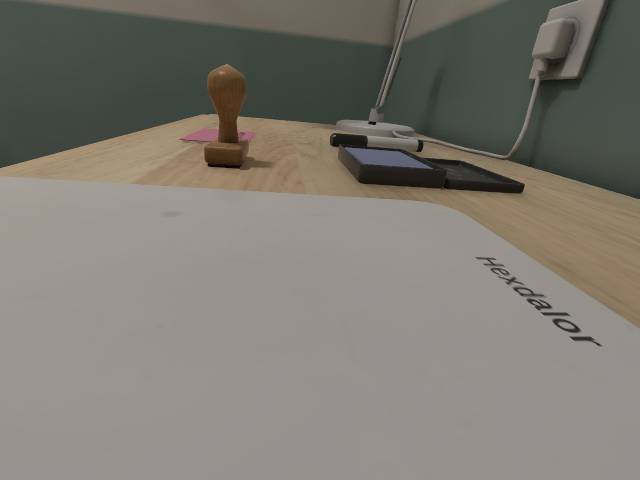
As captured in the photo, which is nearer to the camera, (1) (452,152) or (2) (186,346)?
(2) (186,346)

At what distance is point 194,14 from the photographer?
96.9 centimetres

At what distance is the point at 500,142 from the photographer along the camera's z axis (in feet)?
1.726

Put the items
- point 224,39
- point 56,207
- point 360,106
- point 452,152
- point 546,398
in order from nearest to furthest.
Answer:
1. point 546,398
2. point 56,207
3. point 452,152
4. point 224,39
5. point 360,106

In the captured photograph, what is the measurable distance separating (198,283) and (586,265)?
0.170 metres

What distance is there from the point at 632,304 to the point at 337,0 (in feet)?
3.760

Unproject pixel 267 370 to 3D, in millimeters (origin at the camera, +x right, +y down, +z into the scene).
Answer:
(-9, 22, 55)

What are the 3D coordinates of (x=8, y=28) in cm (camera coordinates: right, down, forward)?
(-88.2, -59.9, 93.6)

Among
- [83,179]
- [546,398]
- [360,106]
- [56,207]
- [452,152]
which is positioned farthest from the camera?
[360,106]

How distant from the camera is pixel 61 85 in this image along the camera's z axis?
1005 mm

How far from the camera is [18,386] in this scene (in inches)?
1.88

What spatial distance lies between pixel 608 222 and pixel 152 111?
1181mm

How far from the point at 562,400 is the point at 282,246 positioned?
73 mm

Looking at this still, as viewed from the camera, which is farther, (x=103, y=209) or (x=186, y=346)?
(x=103, y=209)

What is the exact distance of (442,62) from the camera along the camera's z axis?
0.727 meters

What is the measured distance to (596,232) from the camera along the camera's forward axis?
202 millimetres

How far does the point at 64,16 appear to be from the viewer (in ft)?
3.081

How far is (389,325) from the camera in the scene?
0.226 ft

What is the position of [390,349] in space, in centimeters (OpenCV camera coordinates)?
(1.3, 2.1, 6.2)

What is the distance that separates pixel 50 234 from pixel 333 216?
8.9cm

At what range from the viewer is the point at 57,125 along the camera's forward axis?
1.047 meters

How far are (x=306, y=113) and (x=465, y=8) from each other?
57.3 cm

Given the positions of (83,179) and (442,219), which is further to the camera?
(83,179)
